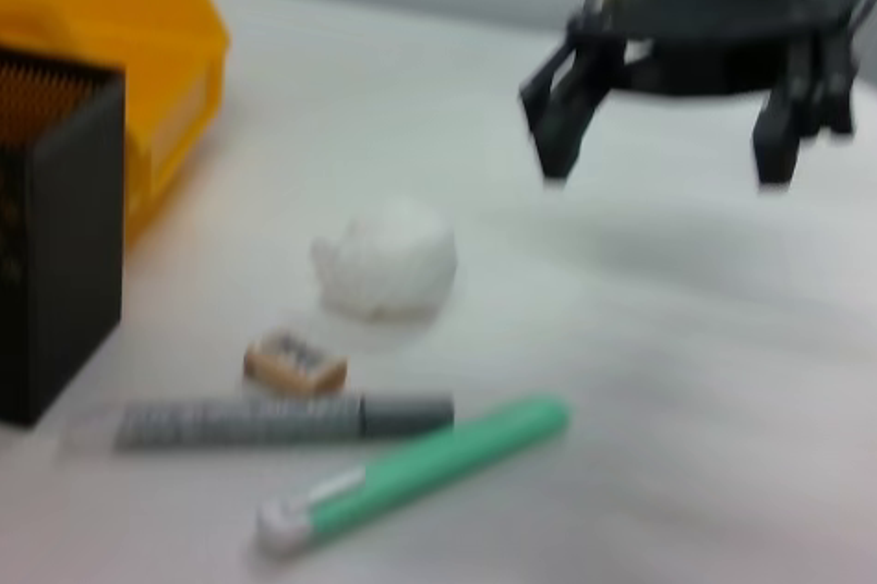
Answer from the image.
**What's the biggest dimension of the eraser at column 285, row 361?
Options: 0.03 m | 0.02 m**
0.03 m

